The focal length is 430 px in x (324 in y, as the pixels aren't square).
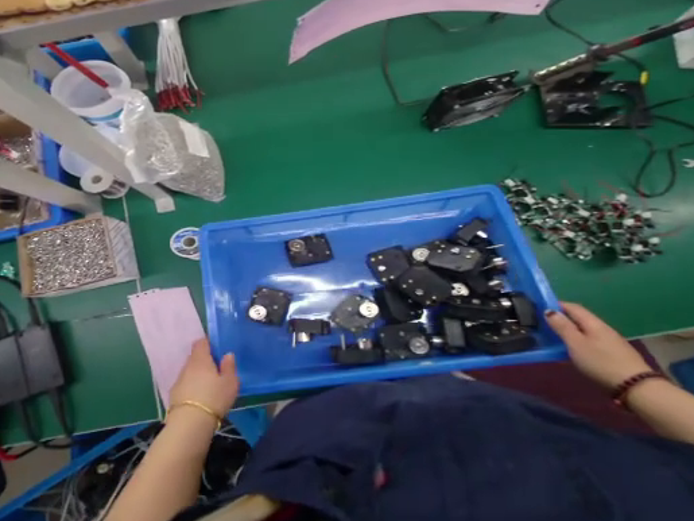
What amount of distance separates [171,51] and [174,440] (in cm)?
76.7

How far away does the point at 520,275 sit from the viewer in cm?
64.8

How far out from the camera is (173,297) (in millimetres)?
662

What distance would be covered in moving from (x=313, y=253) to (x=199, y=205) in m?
0.231

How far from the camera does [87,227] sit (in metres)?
0.594

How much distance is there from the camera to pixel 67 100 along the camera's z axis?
1.994 feet

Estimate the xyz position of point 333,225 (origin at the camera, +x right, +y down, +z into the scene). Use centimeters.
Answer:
(-2.3, -7.2, 66.3)

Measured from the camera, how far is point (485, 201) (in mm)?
651

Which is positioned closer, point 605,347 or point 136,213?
point 605,347

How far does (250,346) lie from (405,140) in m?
0.497

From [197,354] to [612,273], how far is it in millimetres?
585

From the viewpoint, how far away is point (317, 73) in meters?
0.735

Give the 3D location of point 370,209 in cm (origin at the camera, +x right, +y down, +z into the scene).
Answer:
(3.1, -10.1, 64.3)

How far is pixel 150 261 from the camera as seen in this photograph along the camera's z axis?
66.8cm

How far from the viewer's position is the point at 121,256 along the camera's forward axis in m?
0.610

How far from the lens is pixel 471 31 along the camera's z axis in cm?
71.9

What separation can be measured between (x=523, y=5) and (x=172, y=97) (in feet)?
1.850

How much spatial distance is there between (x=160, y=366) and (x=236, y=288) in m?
0.185

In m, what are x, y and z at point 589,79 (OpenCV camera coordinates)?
(0.370, -0.371, 0.680)
